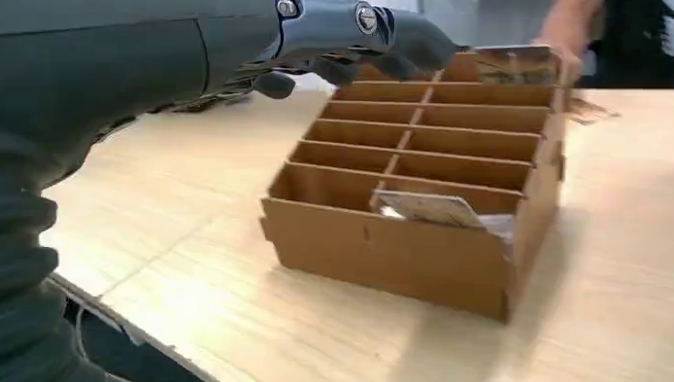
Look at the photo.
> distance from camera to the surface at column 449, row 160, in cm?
33.2 cm
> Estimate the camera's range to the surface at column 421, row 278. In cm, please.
30.9 cm
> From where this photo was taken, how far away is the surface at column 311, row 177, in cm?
36.5 cm
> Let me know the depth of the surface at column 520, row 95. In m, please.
0.348 m
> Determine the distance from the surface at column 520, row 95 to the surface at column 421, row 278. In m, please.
0.173 m
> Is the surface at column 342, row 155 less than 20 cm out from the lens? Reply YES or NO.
NO
